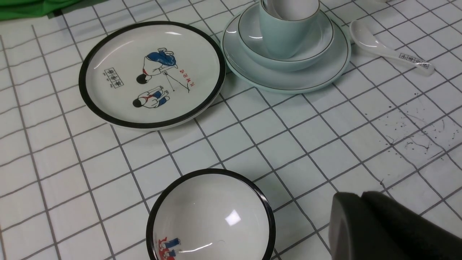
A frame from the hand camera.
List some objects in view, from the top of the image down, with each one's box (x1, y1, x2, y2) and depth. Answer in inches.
light blue cup: [259, 0, 320, 59], 15.7 in
light blue bowl: [237, 3, 334, 72], 17.7 in
white plate: [221, 15, 351, 94], 17.9 in
white ceramic spoon: [350, 20, 435, 76], 19.4 in
white plate: [79, 21, 226, 130], 17.6 in
white bowl: [147, 169, 275, 260], 13.2 in

